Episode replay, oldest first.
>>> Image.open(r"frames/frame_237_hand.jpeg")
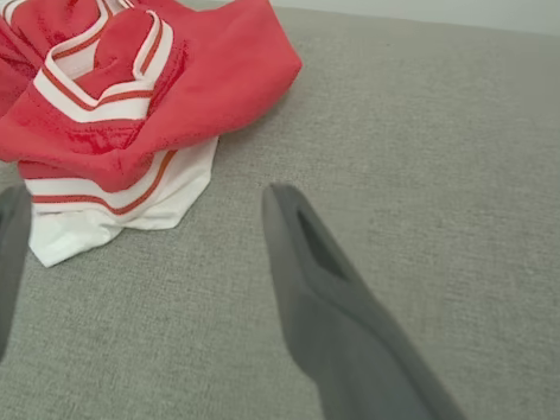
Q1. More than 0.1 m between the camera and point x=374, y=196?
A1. yes

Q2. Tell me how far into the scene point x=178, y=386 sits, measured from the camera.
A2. 0.203 m

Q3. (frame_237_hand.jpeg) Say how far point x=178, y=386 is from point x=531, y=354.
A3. 0.126 m

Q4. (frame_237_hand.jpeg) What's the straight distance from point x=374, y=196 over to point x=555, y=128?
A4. 0.121 m

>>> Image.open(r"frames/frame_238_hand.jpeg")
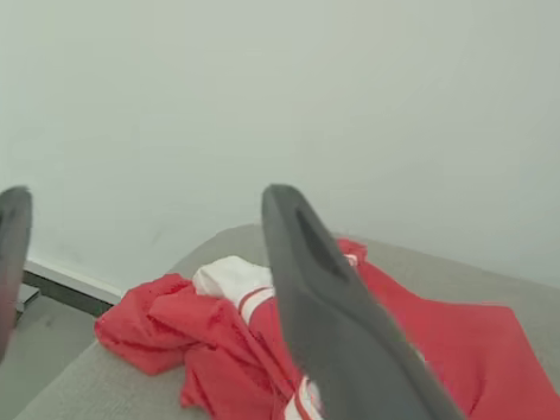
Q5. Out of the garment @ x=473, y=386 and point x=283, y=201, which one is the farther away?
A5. the garment @ x=473, y=386

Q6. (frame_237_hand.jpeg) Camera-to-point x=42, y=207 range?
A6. 0.242 m

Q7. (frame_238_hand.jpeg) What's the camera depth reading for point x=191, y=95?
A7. 0.709 m

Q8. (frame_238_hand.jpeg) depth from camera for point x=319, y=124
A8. 0.676 m

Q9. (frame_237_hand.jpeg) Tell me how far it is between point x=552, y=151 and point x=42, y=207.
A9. 0.252 m

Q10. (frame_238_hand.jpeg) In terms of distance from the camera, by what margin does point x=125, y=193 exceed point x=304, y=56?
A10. 0.138 m

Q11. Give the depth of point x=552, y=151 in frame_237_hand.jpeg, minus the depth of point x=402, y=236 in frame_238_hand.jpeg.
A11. -0.373 m

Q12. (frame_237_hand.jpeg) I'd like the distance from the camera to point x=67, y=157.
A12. 0.229 m

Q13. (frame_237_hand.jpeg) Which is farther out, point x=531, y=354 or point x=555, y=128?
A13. point x=555, y=128

